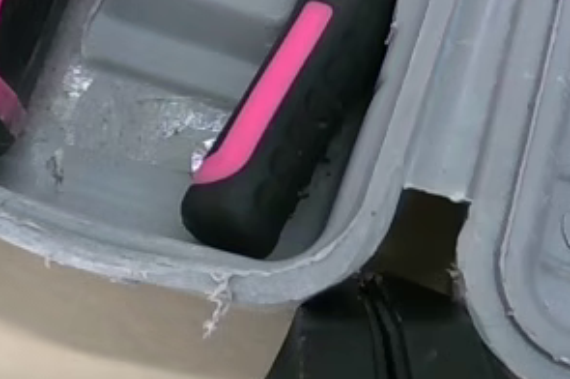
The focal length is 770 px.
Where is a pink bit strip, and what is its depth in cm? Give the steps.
Location: (254, 120)
Edges: (212, 182), (327, 5)
Size in the image = √((327 − 212)² + (182 − 5)²) = 211 px
Real size ≈ 2.7 cm
Depth = focal length × real size / size in the image = 770 × 2.7 / 211 = 9.9 cm
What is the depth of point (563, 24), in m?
0.095
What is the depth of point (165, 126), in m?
0.107
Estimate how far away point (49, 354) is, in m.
0.107
